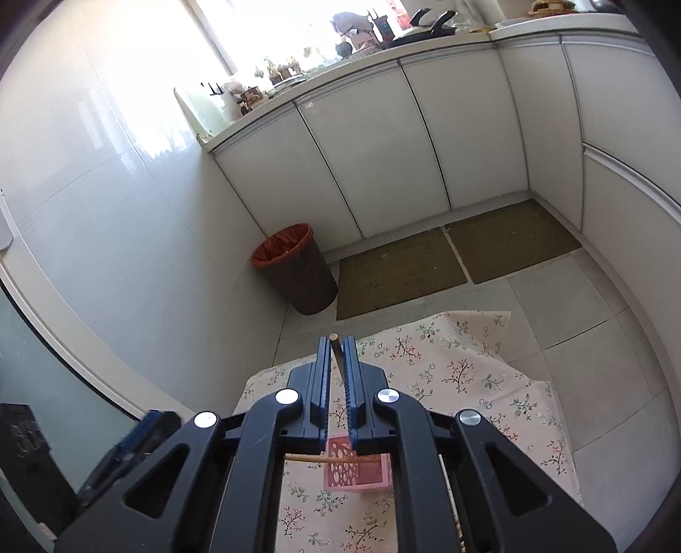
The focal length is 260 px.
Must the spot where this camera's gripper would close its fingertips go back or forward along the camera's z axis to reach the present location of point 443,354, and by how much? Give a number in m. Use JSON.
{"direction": "forward", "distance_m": 0.262}

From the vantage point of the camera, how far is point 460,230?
101.4cm

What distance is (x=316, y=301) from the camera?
1.024m

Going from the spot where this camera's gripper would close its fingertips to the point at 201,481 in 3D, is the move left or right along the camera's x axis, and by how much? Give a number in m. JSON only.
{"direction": "left", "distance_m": 0.034}

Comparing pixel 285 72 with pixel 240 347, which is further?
pixel 285 72

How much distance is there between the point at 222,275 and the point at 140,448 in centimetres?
77.8

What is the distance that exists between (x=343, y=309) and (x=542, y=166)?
3.184ft

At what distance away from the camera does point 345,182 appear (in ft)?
3.156

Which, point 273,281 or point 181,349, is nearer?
point 181,349

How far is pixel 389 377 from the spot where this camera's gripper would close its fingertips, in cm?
31.9

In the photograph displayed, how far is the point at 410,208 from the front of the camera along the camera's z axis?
101.5cm

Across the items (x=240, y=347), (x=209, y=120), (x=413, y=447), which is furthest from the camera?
(x=209, y=120)

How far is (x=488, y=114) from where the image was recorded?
2.306ft

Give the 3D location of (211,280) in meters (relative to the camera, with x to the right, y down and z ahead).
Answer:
(-0.395, -0.001, 0.769)

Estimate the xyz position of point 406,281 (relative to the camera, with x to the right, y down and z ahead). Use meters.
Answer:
(0.260, 0.000, 0.950)

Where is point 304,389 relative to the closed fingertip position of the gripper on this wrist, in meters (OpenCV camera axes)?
(-0.012, 0.001, -0.044)

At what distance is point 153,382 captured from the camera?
47.1cm

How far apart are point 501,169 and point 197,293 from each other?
119.6cm

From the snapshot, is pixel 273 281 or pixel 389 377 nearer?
pixel 389 377

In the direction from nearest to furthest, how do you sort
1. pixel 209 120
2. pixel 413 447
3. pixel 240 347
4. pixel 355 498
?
1. pixel 413 447
2. pixel 355 498
3. pixel 240 347
4. pixel 209 120

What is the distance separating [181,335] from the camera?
59.9 cm

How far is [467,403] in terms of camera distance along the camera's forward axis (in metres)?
0.322

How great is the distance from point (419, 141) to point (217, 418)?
39.21 inches

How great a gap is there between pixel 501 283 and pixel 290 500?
2.699 ft

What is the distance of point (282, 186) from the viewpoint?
98.4cm

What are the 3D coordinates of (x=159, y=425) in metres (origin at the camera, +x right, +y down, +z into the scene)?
(-0.112, 0.092, 0.120)

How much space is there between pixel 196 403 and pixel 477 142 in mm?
1261
